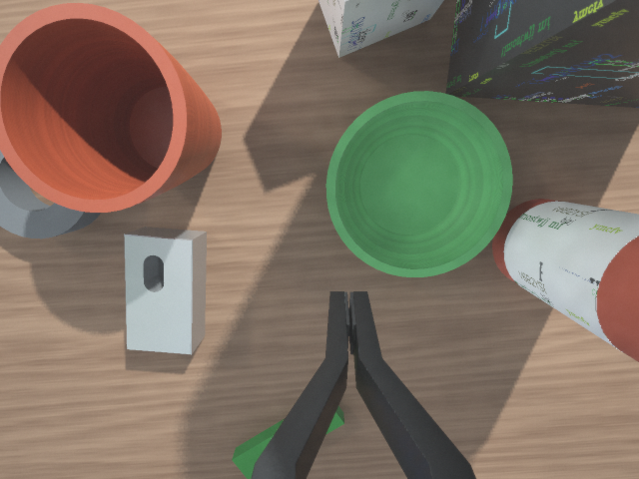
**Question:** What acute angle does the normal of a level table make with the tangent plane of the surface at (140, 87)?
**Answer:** around 8 deg

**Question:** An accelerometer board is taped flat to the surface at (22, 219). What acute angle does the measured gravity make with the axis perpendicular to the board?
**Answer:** around 0 deg

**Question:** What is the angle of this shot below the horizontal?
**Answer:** around 79 deg

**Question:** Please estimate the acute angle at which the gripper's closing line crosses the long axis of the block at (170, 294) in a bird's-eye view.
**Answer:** around 86 deg

